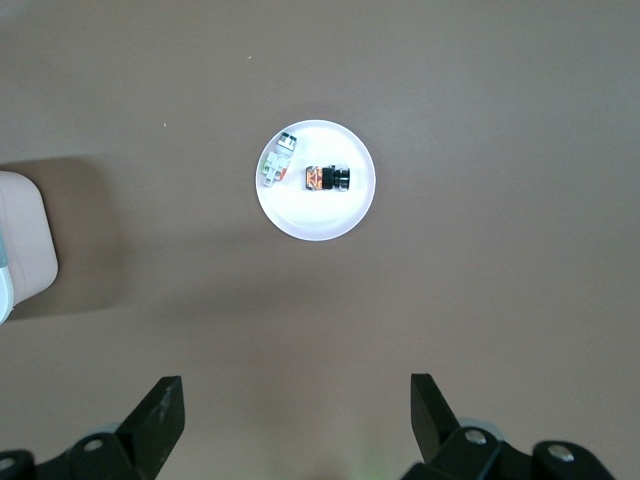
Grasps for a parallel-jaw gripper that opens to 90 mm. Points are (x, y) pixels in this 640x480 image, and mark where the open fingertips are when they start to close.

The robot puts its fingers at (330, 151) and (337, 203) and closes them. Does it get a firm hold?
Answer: Yes

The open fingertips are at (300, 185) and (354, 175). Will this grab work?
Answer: Yes

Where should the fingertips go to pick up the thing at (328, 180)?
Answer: [[326, 157], [327, 195]]

